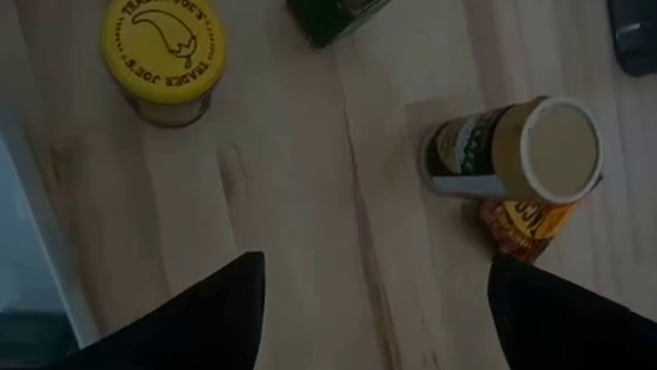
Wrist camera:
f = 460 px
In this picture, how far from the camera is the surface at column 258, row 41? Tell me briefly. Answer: The depth is 30.4 cm.
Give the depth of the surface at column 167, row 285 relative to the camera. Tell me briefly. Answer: Looks like 28.8 cm.
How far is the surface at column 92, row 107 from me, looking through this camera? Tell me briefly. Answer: It's 27.5 cm away.
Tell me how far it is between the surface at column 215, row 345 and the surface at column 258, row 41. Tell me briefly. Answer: 26.1 cm or so.
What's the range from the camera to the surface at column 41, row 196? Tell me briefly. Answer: I'd estimate 25.1 cm.
